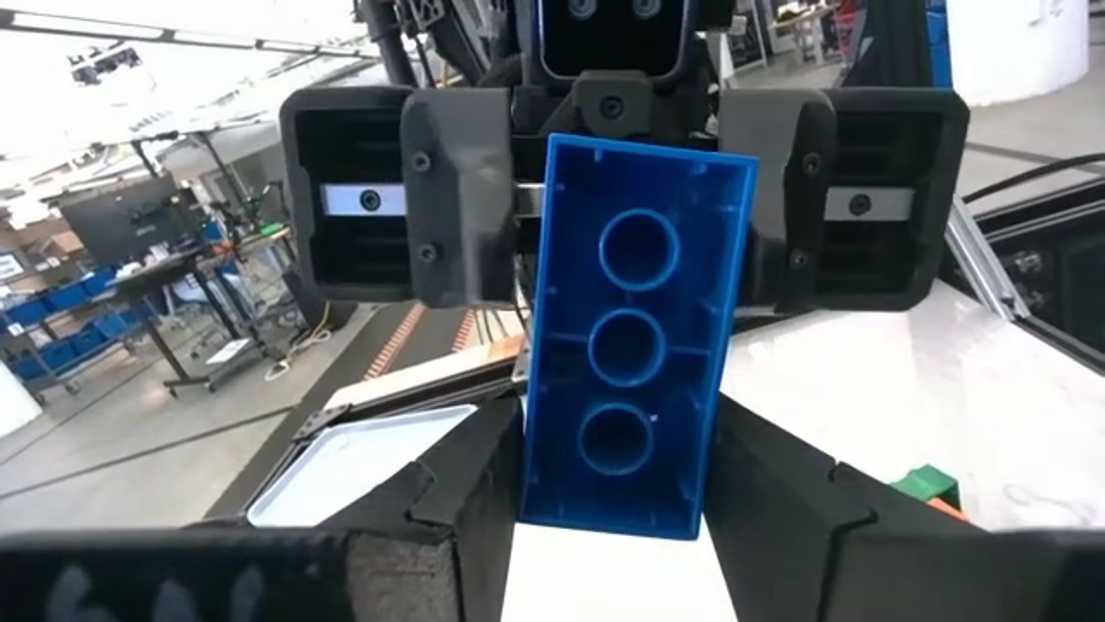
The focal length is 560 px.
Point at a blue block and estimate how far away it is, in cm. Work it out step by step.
Position in the image: (646, 215)
Endpoints: (607, 530), (654, 146)
Span in pixels = √((654 − 607)² + (530 − 146)²) = 387 px
Actual span ≈ 6.5 cm
Distance = focal length × actual span ÷ span in pixels = 560 × 6.5 ÷ 387 = 9.4 cm
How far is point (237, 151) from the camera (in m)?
4.789
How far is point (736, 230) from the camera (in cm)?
8.8
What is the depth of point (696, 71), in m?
0.173
